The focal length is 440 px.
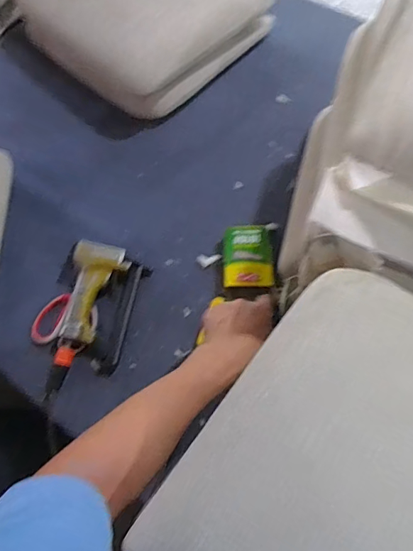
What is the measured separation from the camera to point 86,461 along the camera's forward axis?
45.2cm

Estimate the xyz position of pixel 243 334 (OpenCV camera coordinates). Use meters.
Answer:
(0.047, 0.075, 0.569)

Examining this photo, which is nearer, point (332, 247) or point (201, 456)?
point (201, 456)

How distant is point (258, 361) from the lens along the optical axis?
45.9 cm

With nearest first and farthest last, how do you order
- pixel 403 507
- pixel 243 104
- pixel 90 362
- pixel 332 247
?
pixel 403 507, pixel 332 247, pixel 90 362, pixel 243 104

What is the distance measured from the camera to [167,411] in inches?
19.69

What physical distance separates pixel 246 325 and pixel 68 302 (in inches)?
12.86

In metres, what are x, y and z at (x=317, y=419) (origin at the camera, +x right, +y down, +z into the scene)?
(0.104, 0.135, 0.414)

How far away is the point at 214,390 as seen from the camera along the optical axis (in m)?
0.531

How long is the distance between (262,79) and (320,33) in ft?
0.533

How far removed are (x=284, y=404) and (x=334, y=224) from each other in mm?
198

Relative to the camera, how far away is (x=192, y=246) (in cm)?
78.6

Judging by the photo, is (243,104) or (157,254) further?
(243,104)

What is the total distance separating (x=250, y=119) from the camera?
2.984 feet

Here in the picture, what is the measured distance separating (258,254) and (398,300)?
1.026ft

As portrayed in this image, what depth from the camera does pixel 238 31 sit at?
914mm

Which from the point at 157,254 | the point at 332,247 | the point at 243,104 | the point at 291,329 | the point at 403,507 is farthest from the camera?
the point at 243,104

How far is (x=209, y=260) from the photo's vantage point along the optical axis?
0.769 m

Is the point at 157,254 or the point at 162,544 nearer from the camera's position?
the point at 162,544

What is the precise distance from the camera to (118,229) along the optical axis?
0.832 meters

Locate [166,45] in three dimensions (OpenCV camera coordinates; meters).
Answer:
(-0.076, -0.434, 0.834)

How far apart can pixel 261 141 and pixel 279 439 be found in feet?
2.062
